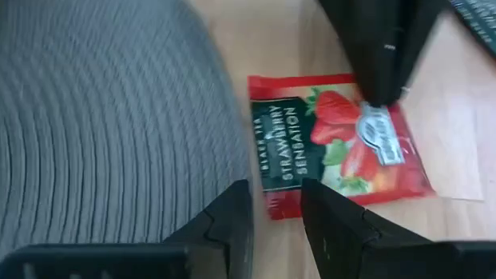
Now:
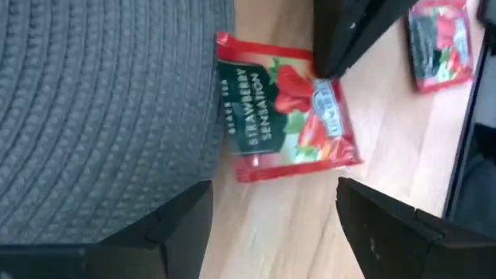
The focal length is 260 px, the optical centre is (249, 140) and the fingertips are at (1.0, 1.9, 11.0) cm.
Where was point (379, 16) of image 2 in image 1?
[417, 26]
